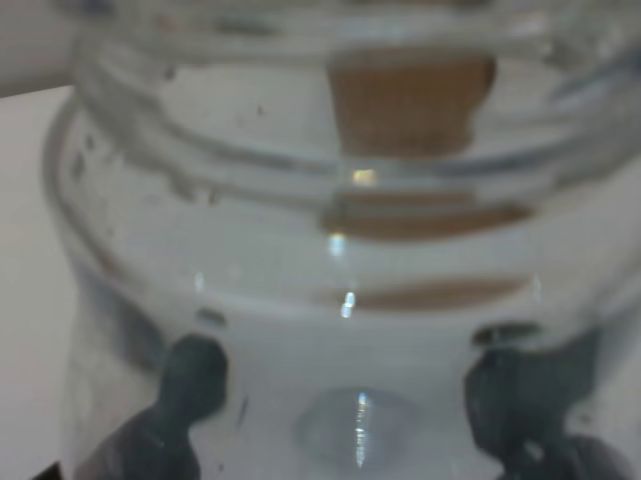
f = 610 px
Input: So which is further, the spot at (39, 265) or the spot at (33, 387)? Answer in JSON.
Output: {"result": "spot at (39, 265)"}
Input: Where along the depth axis is the spot at (39, 101), counting from the camera, in inches? No need to be exact. Answer in JSON.
Output: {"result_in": 13}
Input: the depth at the spot at (45, 301), in inches? No need to be exact. Answer in JSON.
Output: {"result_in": 8}
Input: Is the spot at (22, 391) at less than 3.7 in from the camera? Answer in JSON.
Output: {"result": false}
